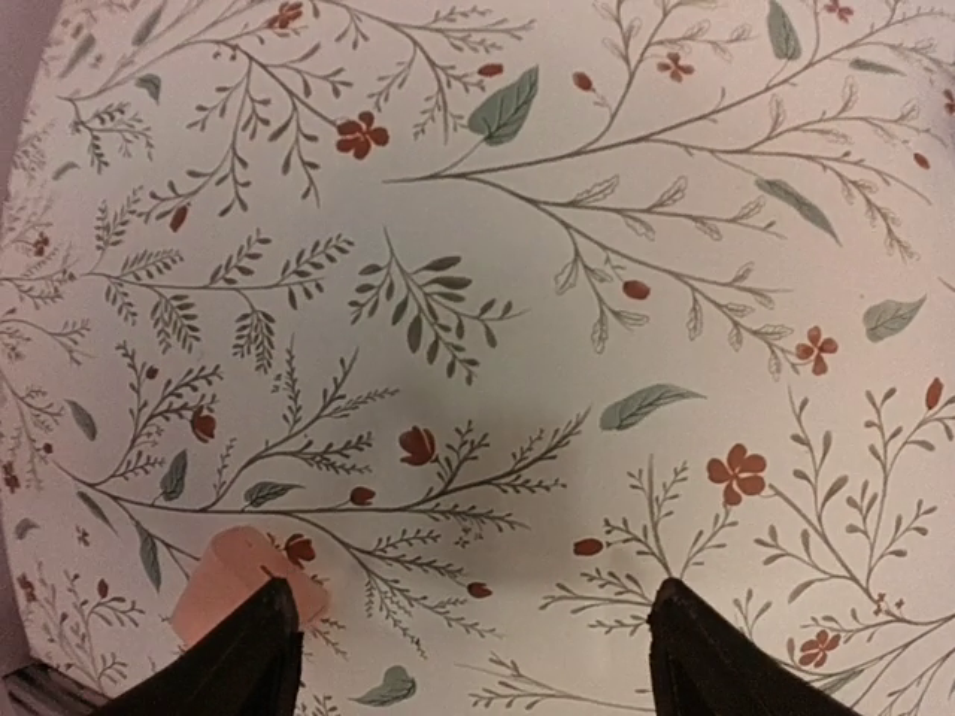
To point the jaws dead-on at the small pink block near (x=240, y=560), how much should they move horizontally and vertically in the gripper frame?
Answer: Left: 7.5 cm / down: 3.5 cm.
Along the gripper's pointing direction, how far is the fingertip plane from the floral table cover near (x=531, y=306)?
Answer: 7.9 cm.
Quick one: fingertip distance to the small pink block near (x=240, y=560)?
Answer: 9.2 cm.
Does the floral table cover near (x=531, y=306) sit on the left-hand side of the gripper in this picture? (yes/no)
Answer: No.
